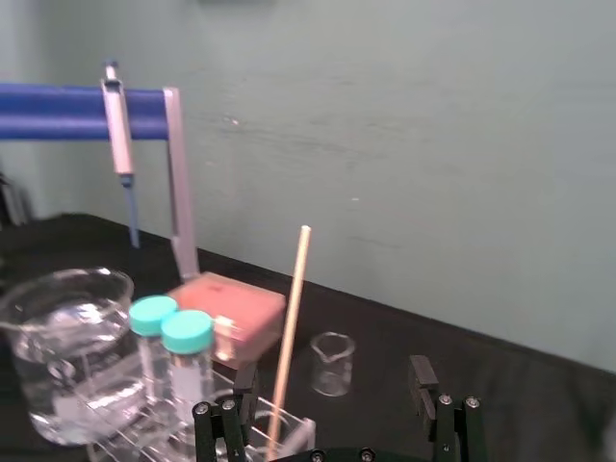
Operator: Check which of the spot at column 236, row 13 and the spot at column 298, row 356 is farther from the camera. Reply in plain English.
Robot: Of the spot at column 236, row 13 and the spot at column 298, row 356, the one sitting further away is the spot at column 236, row 13.
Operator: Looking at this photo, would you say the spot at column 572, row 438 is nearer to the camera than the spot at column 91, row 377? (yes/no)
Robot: No.
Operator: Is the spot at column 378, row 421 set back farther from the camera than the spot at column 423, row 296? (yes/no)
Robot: No.
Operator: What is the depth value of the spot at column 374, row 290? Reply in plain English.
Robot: The spot at column 374, row 290 sits 33.8 inches from the camera.
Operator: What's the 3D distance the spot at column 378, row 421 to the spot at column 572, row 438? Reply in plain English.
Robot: The spot at column 572, row 438 lies at a distance from the spot at column 378, row 421 of about 6.8 inches.
